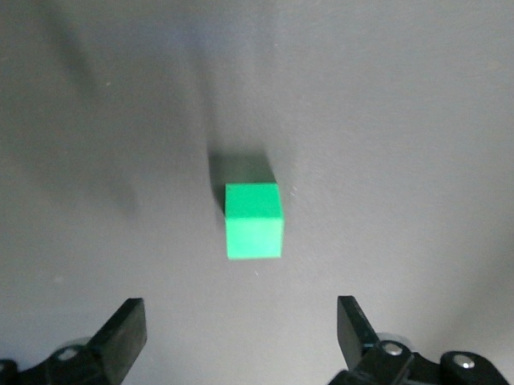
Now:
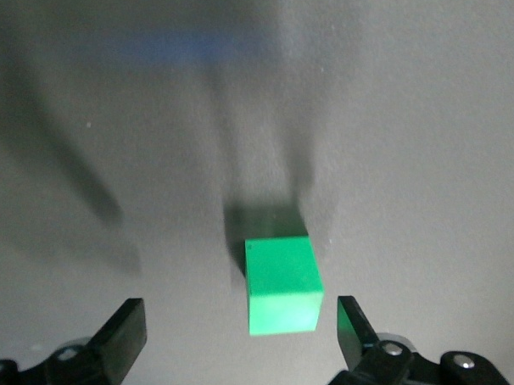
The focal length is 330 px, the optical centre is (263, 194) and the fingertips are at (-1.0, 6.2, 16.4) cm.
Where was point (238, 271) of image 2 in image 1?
[220, 211]
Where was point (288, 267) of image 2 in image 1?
[259, 205]
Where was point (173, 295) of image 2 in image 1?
[168, 234]
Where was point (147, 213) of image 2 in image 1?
[147, 159]
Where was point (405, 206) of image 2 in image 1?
[353, 154]
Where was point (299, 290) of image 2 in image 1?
[265, 216]
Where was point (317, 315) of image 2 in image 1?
[281, 241]
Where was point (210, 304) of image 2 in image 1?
[199, 241]
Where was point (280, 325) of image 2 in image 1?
[252, 250]
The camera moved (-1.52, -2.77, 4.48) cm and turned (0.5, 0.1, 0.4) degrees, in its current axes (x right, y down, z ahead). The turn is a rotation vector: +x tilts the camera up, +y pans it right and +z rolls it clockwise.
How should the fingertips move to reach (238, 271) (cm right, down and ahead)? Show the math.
In image 1: (220, 211)
Lens distortion: small
Without the rotation = (220, 211) rotated by (-0.5, -0.1, -0.4) degrees = (220, 214)
Parallax in y = 214 - 271 = -57 px
Pixels from centre = 214 - 194 = 20 px
Depth = (focal length * move down - pixels from centre * move ahead) / parallax = (330 * (-2.77) - 20 * 4.48) / (-57) = (-914.1 - 89.6) / (-57) = -1003.7 / (-57) = 17.6 cm
Right of the camera = (x - centre x) * depth / focal length = (238 - 263) * 17.6 / 330 = -1.3 cm
Down from the camera = (y - centre y) * depth / focal length = (271 - 194) * 17.6 / 330 = 4.1 cm
Offset = (right, down, depth) - fingertips = (-1.3, 4.1, 17.6) - (-1.0, 6.2, 16.4) = (-0.3, -2.1, 1.2) cm
If I closed now, would that point be between the fingertips? no
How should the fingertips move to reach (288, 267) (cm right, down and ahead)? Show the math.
In image 1: (259, 205)
Lens distortion: small
Without the rotation = (259, 205) rotated by (-0.5, -0.1, -0.4) degrees = (259, 208)
Parallax in y = 208 - 267 = -59 px
Pixels from centre = 208 - 194 = 14 px
Depth = (focal length * move down - pixels from centre * move ahead) / parallax = (330 * (-2.77) - 14 * 4.48) / (-59) = (-914.1 - 62.72) / (-59) = -976.82 / (-59) = 16.6 cm
Right of the camera = (x - centre x) * depth / focal length = (288 - 263) * 16.6 / 330 = 1.3 cm
Down from the camera = (y - centre y) * depth / focal length = (267 - 194) * 16.6 / 330 = 3.7 cm
Offset = (right, down, depth) - fingertips = (1.3, 3.7, 16.6) - (-1.0, 6.2, 16.4) = (2.3, -2.5, 0.2) cm
If I closed now, would that point be between the fingertips? no
